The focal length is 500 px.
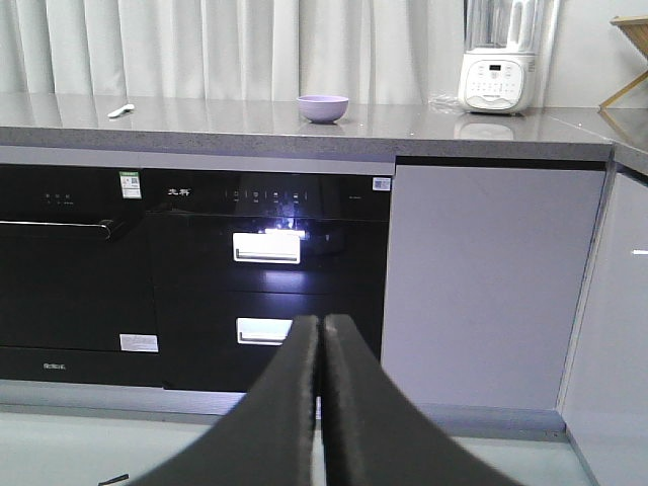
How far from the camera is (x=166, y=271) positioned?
1.263 meters

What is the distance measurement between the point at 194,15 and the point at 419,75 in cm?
75.5

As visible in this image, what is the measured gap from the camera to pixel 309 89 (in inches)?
67.17

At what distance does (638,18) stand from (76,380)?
1798mm

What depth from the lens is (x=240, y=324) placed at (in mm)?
1307

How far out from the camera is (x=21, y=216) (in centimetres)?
119.1

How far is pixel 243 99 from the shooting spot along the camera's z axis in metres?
1.707

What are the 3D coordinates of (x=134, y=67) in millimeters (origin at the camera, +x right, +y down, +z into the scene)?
(-634, -543, 1702)

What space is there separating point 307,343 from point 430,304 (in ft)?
3.901

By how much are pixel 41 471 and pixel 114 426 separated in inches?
8.04

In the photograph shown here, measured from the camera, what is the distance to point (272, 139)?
1110 millimetres

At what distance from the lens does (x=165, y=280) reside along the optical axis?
50.11 inches

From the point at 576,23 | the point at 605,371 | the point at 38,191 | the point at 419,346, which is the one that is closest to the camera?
the point at 605,371

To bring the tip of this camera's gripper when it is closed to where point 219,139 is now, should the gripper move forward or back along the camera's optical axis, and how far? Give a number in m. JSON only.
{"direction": "forward", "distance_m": 0.997}

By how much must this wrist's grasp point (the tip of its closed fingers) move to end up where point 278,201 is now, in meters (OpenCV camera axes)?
(-0.104, -0.093, 1.060)

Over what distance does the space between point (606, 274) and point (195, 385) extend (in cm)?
105.5

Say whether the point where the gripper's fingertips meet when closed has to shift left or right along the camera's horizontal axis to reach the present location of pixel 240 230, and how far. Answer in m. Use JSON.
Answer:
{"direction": "left", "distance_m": 0.199}

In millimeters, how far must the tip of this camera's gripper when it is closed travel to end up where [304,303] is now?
1165

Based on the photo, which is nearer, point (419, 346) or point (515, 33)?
point (419, 346)

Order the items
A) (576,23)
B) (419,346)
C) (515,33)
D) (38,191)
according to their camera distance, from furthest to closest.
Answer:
(576,23) → (515,33) → (419,346) → (38,191)

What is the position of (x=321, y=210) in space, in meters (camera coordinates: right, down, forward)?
(-0.004, -0.044, 1.181)

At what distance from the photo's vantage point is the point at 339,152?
111.4 cm

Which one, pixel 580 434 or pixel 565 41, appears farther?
pixel 565 41

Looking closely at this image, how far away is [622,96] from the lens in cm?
160.6

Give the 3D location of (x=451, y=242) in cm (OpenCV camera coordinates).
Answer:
(29.9, 3.2, 118.2)

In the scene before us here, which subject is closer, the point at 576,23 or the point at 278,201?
the point at 278,201

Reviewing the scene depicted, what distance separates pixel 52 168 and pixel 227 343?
59.8 centimetres
